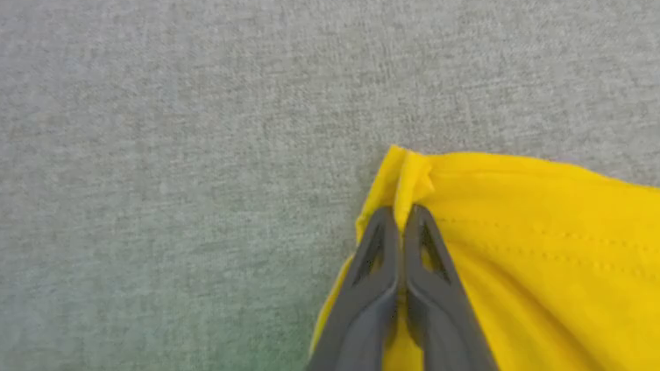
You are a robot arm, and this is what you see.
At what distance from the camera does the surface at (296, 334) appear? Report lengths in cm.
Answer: 11 cm
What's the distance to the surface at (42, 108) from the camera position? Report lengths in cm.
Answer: 13 cm
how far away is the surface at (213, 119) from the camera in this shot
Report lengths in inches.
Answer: 5 in
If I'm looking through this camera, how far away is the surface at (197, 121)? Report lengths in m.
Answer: 0.12 m
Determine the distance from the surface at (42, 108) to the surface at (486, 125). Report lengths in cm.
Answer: 12 cm
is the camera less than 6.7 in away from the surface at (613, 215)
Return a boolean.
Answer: true
